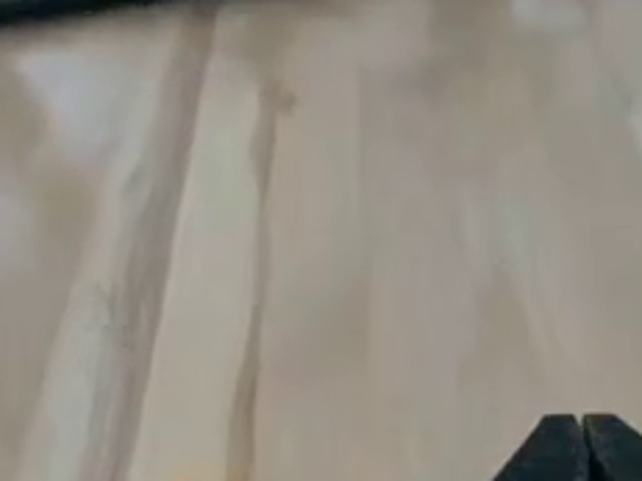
From the look of it, the surface at x=471, y=209 is 16.8 inches from the camera.
The z-distance from the camera to the surface at x=343, y=120 is 20.0 inches.
The z-distance from the camera to the surface at x=404, y=70 is 20.9 inches.
The distance of the surface at x=343, y=120 from the surface at x=404, y=70 is about 2.1 inches.
Seen from the camera, the surface at x=20, y=437 lies at a depth of 15.1 inches.
The surface at x=432, y=4 appears at a camera distance of 23.0 inches.
The surface at x=284, y=457 appears at a camera distance of 13.5 inches.
